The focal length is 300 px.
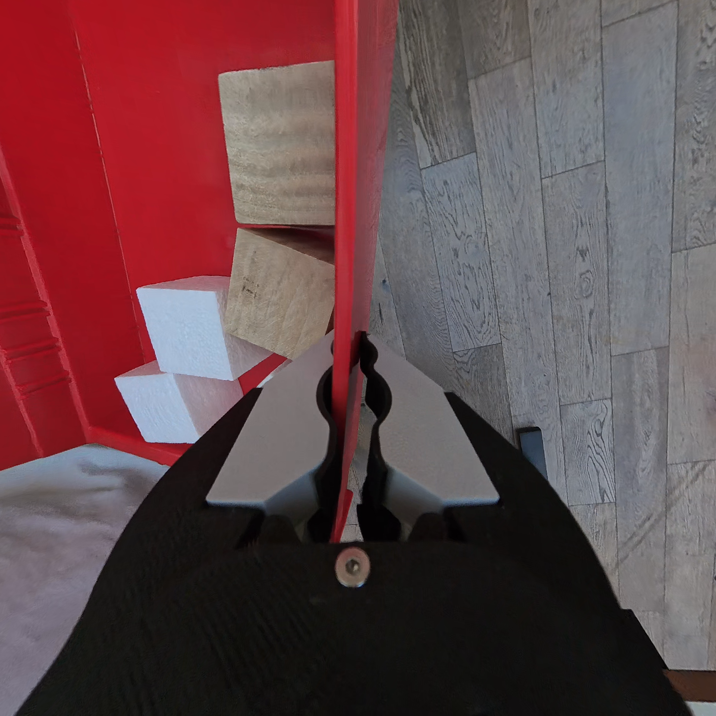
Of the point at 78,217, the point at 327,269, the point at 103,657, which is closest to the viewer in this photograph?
the point at 103,657

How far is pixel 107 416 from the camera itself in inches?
8.67

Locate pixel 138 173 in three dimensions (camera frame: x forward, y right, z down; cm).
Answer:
(18.3, -13.4, -11.2)

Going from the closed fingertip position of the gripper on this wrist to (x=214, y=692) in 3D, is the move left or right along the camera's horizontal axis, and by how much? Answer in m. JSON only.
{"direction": "left", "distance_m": 0.017}

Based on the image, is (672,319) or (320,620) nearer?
(320,620)

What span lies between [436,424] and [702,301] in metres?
1.338

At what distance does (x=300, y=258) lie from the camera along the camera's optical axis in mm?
127

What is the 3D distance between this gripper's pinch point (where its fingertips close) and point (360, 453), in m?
1.188

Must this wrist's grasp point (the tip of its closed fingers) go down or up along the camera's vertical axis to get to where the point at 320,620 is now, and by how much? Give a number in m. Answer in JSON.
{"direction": "down", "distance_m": 0.052}

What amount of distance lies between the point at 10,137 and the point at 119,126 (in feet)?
0.164

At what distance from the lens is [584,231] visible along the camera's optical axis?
90.9 centimetres

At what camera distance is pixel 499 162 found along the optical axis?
2.914ft

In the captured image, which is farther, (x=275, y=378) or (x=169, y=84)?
(x=169, y=84)

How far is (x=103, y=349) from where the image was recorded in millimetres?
211

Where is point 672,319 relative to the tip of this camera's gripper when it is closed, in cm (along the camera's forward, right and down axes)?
(79.2, 99.0, -10.7)

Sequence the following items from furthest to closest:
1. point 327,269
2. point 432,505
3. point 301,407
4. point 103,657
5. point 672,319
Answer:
point 672,319 → point 327,269 → point 301,407 → point 432,505 → point 103,657

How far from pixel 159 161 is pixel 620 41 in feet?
3.962

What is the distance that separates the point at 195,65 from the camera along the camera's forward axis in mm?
152

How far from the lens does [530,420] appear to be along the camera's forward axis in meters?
1.116

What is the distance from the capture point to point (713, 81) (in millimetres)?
766

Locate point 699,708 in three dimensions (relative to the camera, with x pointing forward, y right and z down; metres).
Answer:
(0.368, 0.418, 0.430)

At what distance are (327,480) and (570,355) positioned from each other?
1.203m

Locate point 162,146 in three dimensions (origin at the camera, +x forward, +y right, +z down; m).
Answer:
(0.172, -0.112, -0.121)

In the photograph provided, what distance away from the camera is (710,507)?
1114 millimetres

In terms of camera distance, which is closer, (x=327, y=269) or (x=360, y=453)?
(x=327, y=269)

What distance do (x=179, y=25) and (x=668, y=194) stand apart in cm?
123.1

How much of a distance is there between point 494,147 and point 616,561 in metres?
1.652
